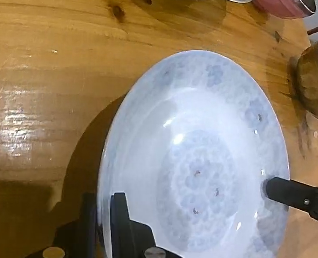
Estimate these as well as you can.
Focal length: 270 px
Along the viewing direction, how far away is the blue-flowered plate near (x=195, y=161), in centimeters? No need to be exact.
18
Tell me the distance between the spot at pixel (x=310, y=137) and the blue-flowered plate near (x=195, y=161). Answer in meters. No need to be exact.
0.25
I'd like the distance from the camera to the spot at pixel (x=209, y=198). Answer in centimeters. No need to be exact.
19
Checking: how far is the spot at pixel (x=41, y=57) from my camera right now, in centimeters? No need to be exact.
15
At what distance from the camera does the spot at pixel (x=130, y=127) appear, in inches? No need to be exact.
6
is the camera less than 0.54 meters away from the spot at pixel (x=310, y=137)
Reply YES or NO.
YES.
